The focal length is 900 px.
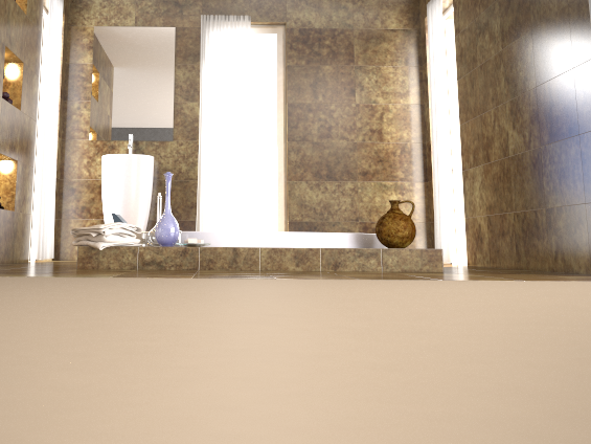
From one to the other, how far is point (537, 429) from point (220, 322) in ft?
3.08

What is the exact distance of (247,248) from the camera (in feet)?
16.7

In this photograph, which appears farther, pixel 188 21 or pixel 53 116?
pixel 188 21

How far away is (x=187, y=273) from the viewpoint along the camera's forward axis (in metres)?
4.34

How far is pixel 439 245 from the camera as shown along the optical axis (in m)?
7.86

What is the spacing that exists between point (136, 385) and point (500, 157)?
5.67 metres

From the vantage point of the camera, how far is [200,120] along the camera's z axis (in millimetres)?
8257

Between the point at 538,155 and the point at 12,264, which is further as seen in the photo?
the point at 12,264

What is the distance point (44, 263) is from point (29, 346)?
18.7 ft

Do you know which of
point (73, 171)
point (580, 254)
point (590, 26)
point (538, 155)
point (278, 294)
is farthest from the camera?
point (73, 171)

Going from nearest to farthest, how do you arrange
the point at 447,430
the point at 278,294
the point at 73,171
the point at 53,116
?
the point at 447,430, the point at 278,294, the point at 53,116, the point at 73,171

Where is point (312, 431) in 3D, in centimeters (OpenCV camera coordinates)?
(1, 14, 65)

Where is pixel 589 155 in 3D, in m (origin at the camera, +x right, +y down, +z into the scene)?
(1.50, -0.35, 4.81)

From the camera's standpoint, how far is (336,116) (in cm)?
841

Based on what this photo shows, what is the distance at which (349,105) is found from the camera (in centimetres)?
842

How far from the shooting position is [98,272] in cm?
436

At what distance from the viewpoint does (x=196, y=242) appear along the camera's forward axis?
507cm

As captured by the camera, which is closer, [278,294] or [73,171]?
[278,294]

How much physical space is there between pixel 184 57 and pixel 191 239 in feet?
11.9

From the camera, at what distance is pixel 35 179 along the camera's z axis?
26.1ft

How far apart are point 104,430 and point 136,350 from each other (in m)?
0.49

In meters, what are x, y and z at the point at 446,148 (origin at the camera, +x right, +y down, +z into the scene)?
(1.23, -0.61, 7.56)

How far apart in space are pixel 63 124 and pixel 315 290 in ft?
19.4
